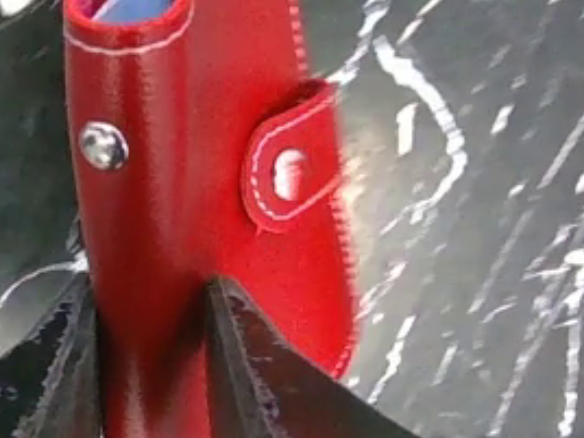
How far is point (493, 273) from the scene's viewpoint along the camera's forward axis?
0.219 metres

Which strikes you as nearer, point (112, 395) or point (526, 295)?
point (112, 395)

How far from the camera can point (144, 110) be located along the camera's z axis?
0.351 feet

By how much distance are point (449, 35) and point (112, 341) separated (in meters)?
0.108

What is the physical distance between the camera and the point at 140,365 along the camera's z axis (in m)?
0.132

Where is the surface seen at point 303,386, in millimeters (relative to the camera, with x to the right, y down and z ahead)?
(1, 19, 99)

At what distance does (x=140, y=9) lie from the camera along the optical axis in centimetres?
10.8

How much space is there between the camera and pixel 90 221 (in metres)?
0.118

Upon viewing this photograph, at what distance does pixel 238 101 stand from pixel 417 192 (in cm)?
7.6

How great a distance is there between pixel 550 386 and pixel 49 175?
144mm

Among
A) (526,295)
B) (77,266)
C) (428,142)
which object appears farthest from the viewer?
(526,295)

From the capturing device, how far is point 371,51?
0.621 feet

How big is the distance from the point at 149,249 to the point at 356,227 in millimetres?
88

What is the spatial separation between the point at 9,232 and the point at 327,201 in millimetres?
66

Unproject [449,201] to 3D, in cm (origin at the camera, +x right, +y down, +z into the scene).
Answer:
(3.6, -0.4, 20.8)

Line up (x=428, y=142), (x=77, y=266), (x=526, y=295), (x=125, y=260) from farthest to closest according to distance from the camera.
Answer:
(x=526, y=295)
(x=428, y=142)
(x=77, y=266)
(x=125, y=260)

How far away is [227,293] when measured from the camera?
5.24 inches

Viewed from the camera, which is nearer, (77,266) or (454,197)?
(77,266)

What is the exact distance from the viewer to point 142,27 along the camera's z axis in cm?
10.1

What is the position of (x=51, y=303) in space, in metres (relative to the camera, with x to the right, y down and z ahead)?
(-0.036, 0.013, 0.125)

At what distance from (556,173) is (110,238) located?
0.438ft

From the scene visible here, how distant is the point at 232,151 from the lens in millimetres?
140

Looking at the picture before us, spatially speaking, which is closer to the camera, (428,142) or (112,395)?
(112,395)
